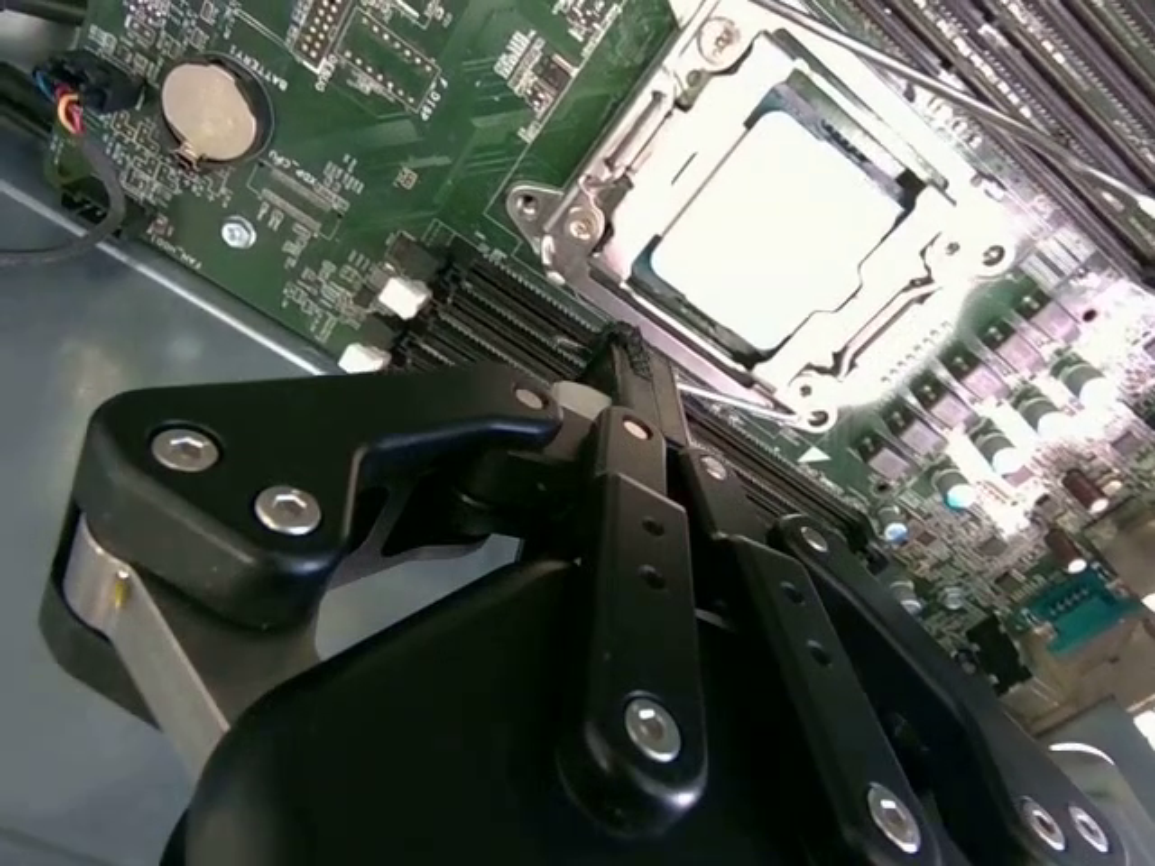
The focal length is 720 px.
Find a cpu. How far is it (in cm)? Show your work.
Position in the image: (776, 237)
Opposite edges: (713, 319), (845, 157)
Apparent span = √((845 - 713)² + (319 - 157)²) = 209 px
True span ≈ 4.4 cm
Distance = focal length · true span / apparent span = 720 · 4.4 / 209 = 15.2 cm
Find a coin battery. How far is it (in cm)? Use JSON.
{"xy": [204, 109], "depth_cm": 15.1}
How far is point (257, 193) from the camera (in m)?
0.167
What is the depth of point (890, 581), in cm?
22.2
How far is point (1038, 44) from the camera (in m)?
0.142
